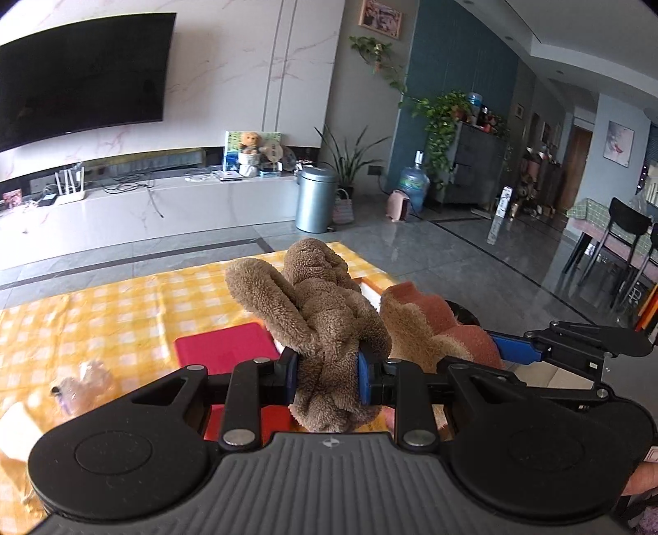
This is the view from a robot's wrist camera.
What is the direct line distance between pixel (204, 224) and pixel (572, 243)?
a) 8 feet b) 14 feet
Answer: b)
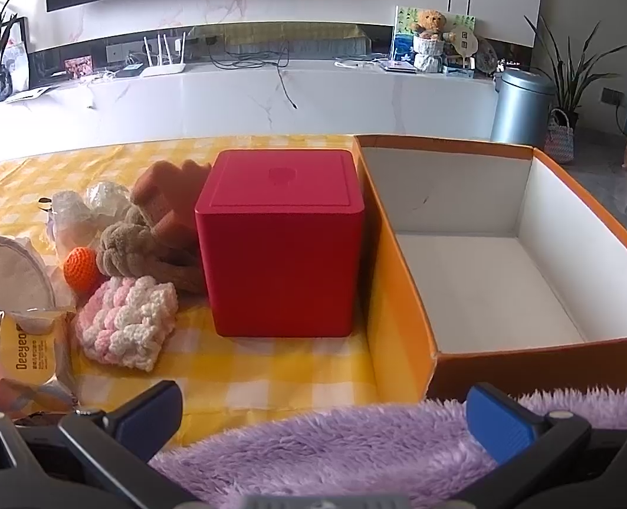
What is the direct line distance between pixel (61, 128) and pixel (420, 132)?
a) 2 feet b) 5 feet c) 3 feet
Answer: b)
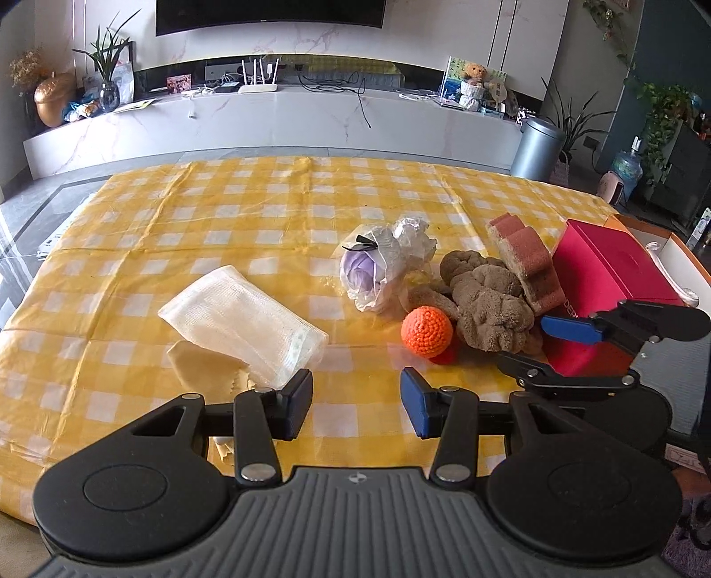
What is the direct line distance between pixel (229, 123) and pixel (322, 46)?
a) 5 feet b) 2 feet
Answer: b)
